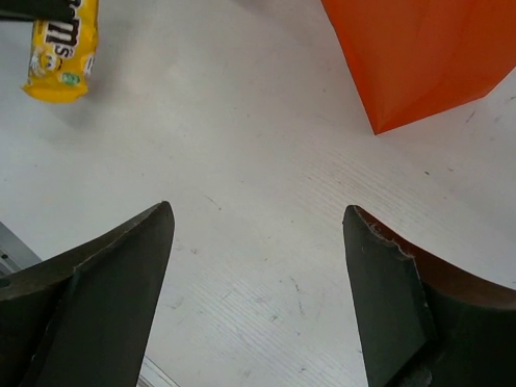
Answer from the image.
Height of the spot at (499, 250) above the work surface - 0.0 inches
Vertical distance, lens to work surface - 15.6 inches
